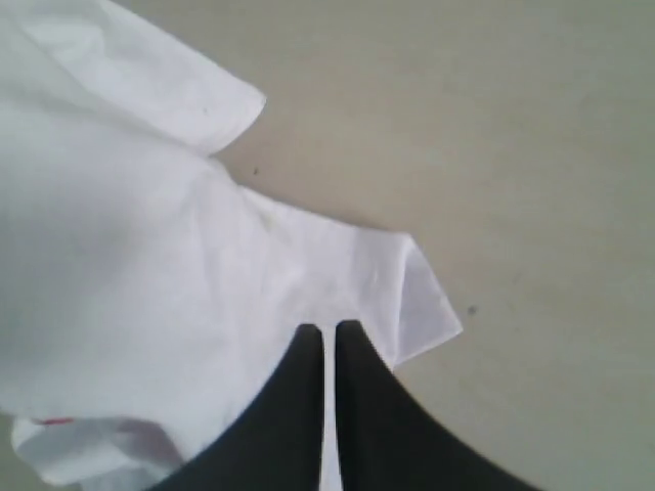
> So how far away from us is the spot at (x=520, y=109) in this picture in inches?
12.4
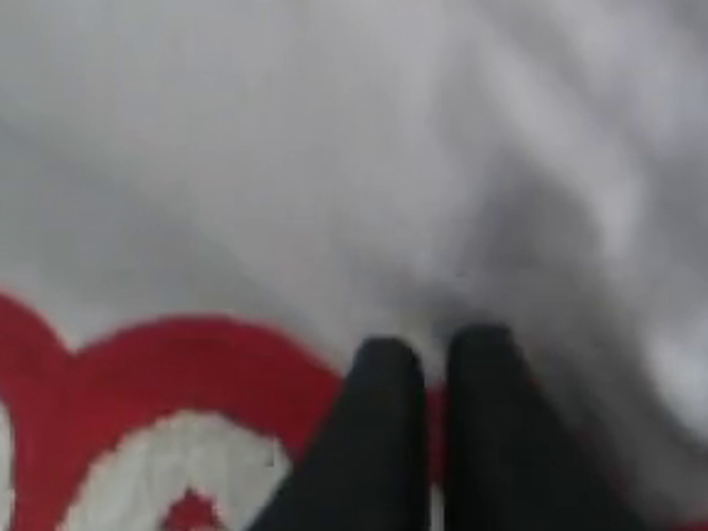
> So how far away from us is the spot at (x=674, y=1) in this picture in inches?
4.3
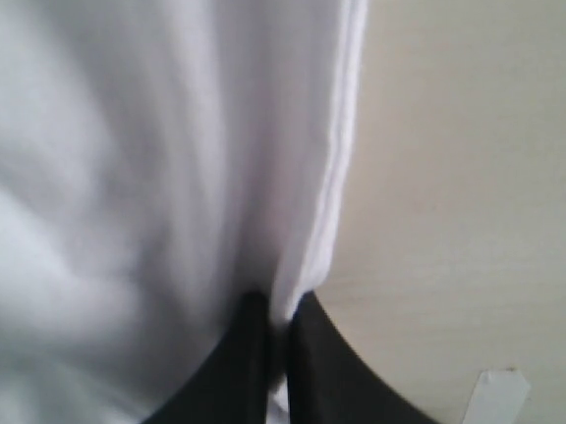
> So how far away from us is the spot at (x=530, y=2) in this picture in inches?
3.2
